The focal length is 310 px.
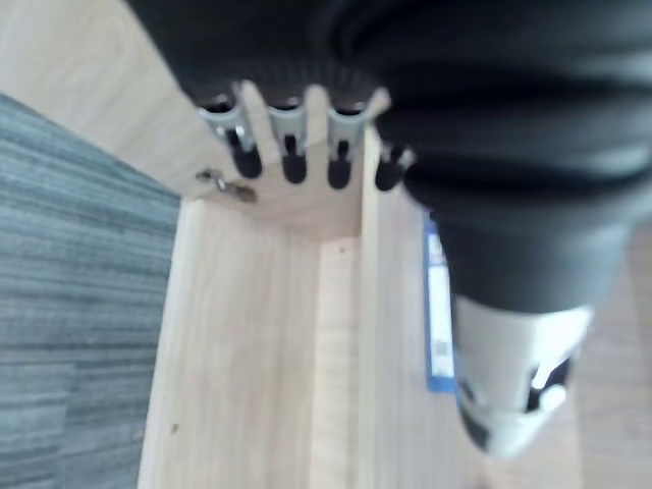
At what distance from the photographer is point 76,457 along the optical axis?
1.470ft

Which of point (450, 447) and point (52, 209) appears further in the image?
point (52, 209)

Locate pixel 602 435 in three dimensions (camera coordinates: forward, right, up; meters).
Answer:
(0.415, 0.367, -0.254)

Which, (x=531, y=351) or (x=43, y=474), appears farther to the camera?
(x=43, y=474)

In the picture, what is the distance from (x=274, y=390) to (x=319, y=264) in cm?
30.9

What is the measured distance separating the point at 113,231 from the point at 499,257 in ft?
2.033

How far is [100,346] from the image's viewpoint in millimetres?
487

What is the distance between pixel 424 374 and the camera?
1.228 feet

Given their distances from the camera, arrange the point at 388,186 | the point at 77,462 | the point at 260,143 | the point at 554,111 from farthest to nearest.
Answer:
the point at 77,462
the point at 260,143
the point at 388,186
the point at 554,111

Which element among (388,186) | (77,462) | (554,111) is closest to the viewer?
(554,111)

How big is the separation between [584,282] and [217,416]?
63.4 cm

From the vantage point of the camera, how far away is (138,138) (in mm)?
429

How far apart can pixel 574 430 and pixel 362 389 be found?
37.0cm

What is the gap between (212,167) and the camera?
46.5 centimetres

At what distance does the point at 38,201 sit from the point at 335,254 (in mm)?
545

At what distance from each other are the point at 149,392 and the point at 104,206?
0.326 metres

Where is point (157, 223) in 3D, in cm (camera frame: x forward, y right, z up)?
(57.4, -32.8, 5.0)

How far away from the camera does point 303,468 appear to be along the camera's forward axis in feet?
2.209

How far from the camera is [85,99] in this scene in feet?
1.238

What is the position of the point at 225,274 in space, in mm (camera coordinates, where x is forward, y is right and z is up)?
(588, -207, -46)

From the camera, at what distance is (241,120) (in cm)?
11.0

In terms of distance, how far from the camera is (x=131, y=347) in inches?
20.50

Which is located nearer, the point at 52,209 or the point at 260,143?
the point at 260,143
